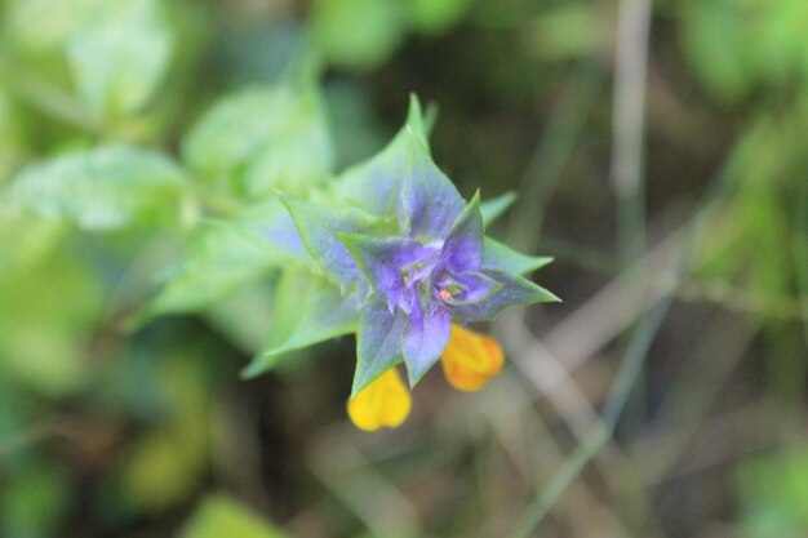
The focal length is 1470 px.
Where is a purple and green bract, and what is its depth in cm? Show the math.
Position in the image: (400, 261)
Edge pixels: (248, 369), (506, 204)
Apparent span = sqrt((506 - 248)^2 + (369 - 204)^2) = 306 px
Real span: about 3.5 cm
Depth = focal length * real span / apparent span = 1470 * 3.5 / 306 = 16.8 cm
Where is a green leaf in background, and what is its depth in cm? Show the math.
Position in the image: (102, 187)
Edge pixels: (8, 189), (186, 187)
Apparent span = sqrt((186 - 8)^2 + (189 - 187)^2) = 178 px
Real span: about 2.6 cm
Depth = focal length * real span / apparent span = 1470 * 2.6 / 178 = 21.5 cm
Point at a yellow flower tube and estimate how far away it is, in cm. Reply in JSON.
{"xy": [470, 359], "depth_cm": 17.7}
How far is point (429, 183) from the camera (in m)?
0.17
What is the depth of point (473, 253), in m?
0.16
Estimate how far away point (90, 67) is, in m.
0.23
